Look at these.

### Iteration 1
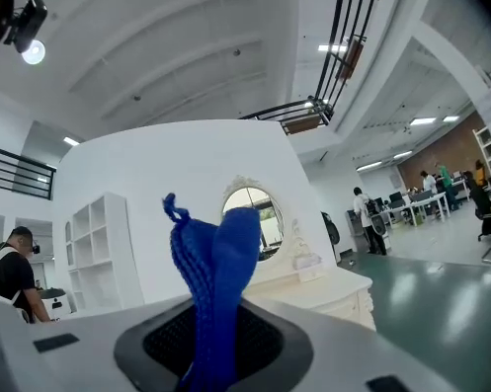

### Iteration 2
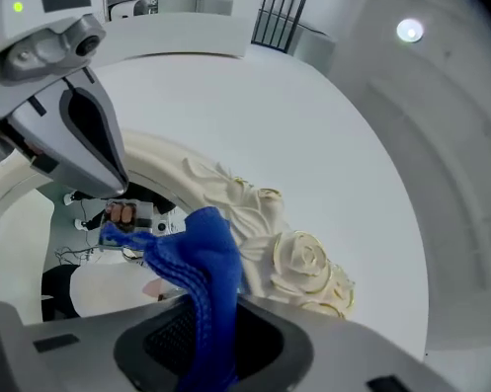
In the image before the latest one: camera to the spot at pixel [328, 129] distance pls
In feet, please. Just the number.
10.1
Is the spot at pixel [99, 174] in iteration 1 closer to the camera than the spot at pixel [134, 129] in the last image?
no

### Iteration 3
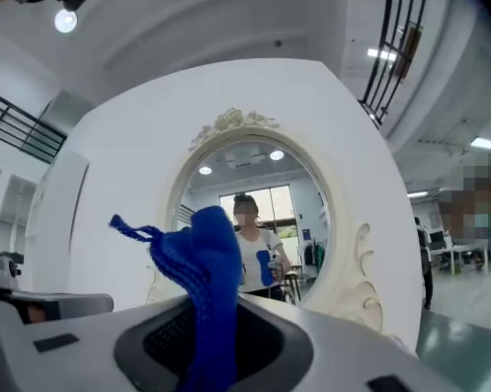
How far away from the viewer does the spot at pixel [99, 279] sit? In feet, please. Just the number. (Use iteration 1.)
3.0
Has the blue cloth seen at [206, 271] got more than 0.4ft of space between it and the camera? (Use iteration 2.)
no
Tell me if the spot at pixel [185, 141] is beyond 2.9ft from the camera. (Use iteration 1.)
yes
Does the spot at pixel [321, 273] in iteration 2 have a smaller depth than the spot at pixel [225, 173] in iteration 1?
yes
